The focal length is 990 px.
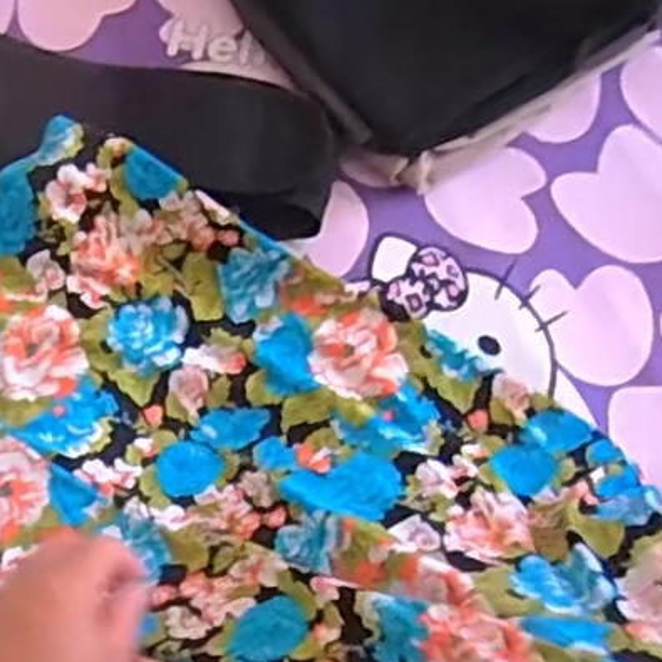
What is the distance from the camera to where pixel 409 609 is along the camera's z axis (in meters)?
0.48

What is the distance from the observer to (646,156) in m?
0.78

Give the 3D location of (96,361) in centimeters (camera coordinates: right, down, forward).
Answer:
(-15.5, 2.0, 64.2)

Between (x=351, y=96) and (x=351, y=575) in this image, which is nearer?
(x=351, y=575)

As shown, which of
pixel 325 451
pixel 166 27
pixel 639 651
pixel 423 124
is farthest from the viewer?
pixel 166 27

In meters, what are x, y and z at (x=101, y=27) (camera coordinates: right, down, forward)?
(-0.181, -0.233, 0.792)

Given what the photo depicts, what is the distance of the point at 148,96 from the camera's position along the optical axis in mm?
702

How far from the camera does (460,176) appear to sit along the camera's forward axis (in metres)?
0.75

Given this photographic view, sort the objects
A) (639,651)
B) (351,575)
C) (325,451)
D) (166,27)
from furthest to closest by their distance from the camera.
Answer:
(166,27) > (325,451) > (351,575) > (639,651)

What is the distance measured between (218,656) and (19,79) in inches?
16.72

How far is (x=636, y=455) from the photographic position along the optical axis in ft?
2.19

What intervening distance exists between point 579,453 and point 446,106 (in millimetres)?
261

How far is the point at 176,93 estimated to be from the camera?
70.2 cm

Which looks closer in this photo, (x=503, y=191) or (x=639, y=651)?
(x=639, y=651)

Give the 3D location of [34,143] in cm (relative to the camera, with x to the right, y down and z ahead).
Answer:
(-20.6, -12.8, 68.8)

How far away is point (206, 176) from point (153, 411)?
16.2cm

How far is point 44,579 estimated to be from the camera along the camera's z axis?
0.40 meters

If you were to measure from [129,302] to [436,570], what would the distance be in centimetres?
28.4

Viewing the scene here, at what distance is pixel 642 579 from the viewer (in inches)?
19.73

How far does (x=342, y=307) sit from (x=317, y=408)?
7.8cm

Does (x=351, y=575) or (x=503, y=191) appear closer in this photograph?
(x=351, y=575)

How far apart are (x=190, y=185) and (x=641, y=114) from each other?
0.36 metres

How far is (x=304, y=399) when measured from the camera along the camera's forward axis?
25.49 inches
